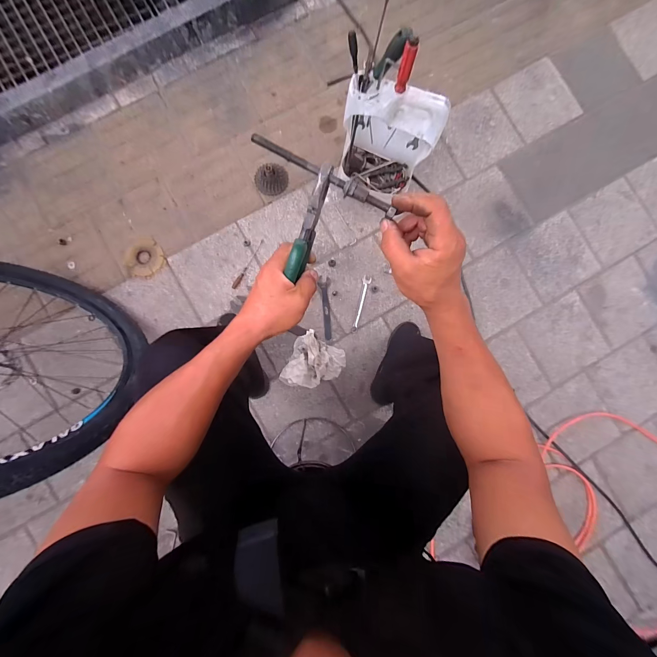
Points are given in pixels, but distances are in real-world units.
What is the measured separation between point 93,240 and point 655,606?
7.009ft

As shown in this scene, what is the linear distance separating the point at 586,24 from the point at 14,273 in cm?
196.1

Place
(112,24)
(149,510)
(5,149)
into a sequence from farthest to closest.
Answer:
1. (112,24)
2. (5,149)
3. (149,510)

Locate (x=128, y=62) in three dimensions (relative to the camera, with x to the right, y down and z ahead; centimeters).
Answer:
(-62.4, -83.2, 89.8)

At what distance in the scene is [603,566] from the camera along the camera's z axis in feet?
3.09

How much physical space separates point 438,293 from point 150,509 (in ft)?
1.37

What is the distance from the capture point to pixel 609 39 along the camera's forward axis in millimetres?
1003

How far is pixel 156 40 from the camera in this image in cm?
89.0

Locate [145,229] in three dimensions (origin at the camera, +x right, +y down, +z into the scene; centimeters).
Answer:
(-57.9, -31.2, 90.6)

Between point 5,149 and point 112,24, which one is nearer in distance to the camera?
point 5,149

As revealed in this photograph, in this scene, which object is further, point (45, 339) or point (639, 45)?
point (639, 45)

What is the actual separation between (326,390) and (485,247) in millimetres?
714

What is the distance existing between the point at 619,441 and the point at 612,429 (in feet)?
0.15

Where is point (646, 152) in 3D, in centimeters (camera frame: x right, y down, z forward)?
(113.1, -62.7, 102.3)

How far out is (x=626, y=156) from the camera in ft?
3.37

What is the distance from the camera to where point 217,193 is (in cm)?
93.1

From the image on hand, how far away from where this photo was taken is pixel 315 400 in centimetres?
92.3

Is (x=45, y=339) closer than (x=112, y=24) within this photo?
Yes

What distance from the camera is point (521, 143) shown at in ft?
3.22

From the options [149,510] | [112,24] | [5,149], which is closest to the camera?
[149,510]

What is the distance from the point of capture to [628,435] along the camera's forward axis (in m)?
0.94

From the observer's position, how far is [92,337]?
0.87 m

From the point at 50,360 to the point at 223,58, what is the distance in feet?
3.63
